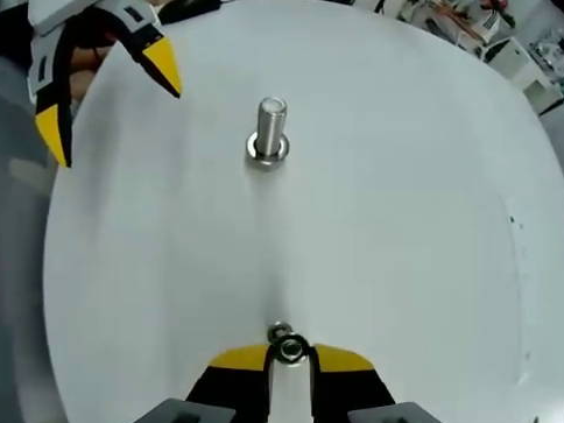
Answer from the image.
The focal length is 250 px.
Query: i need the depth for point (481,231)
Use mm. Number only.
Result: 232
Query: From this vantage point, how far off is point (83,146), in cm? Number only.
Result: 20.4
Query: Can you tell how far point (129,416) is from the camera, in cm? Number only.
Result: 12.6
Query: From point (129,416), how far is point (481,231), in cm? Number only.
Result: 42.5
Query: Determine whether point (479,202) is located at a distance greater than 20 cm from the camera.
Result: yes
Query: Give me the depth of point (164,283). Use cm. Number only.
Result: 17.3
